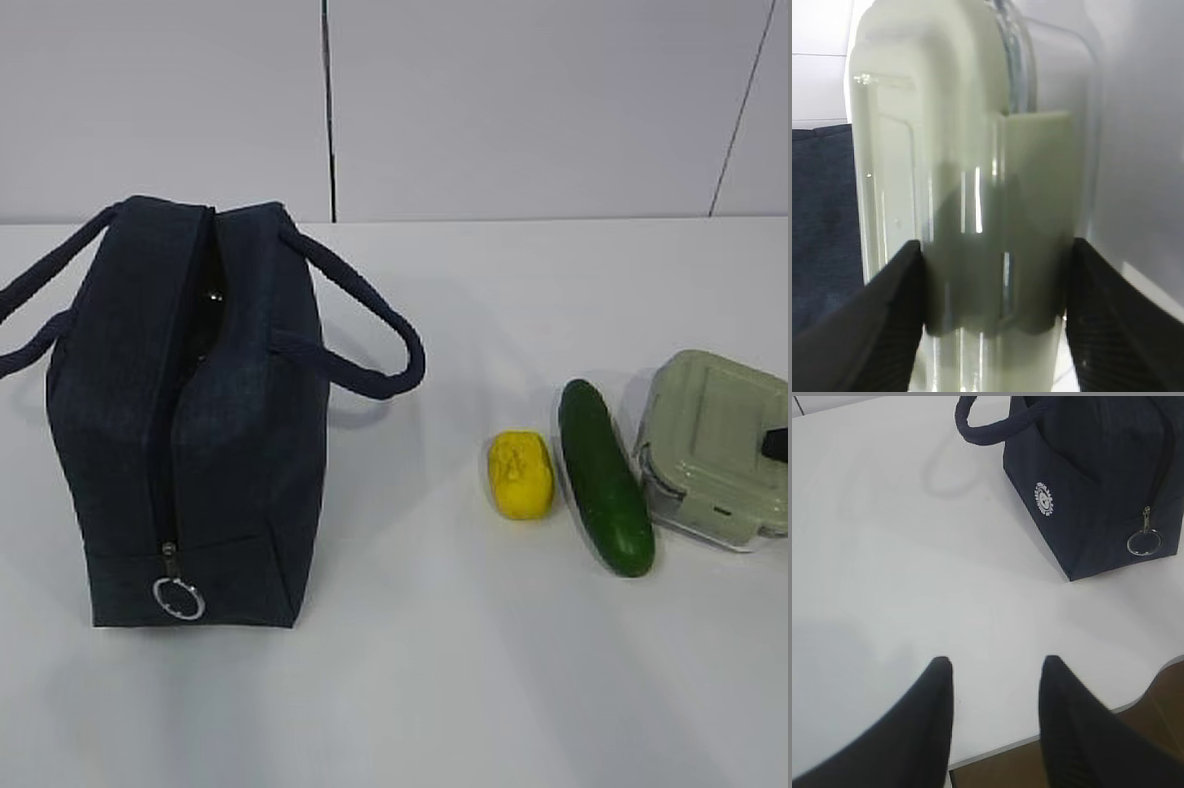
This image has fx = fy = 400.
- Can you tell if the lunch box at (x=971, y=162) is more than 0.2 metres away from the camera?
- No
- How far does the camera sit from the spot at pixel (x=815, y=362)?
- 0.064 metres
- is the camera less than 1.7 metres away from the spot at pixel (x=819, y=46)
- Yes
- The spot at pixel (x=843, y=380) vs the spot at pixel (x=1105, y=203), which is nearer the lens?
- The spot at pixel (x=843, y=380)
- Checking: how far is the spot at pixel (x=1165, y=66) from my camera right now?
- 0.114 metres
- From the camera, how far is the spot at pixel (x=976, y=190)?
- 0.091 metres
